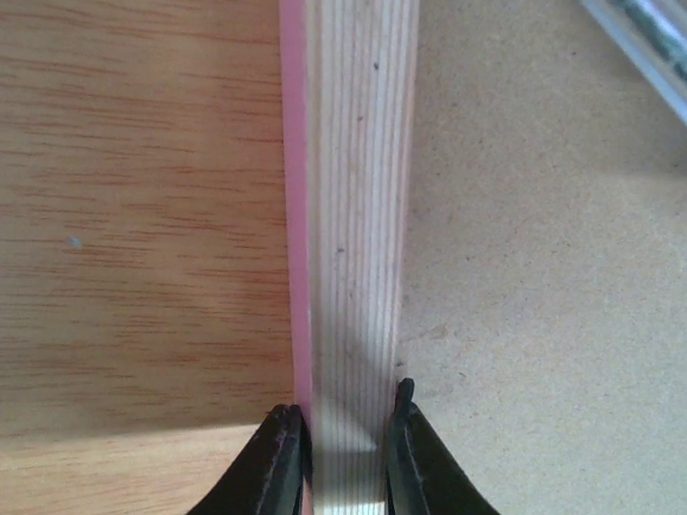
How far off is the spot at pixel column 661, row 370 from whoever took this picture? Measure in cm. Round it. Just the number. 13
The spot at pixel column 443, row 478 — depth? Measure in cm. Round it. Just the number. 6
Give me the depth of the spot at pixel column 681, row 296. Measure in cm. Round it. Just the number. 12
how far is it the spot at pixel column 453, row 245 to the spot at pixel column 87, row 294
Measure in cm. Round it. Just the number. 7
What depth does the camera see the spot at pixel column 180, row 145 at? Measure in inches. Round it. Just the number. 3
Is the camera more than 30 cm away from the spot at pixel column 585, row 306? No.
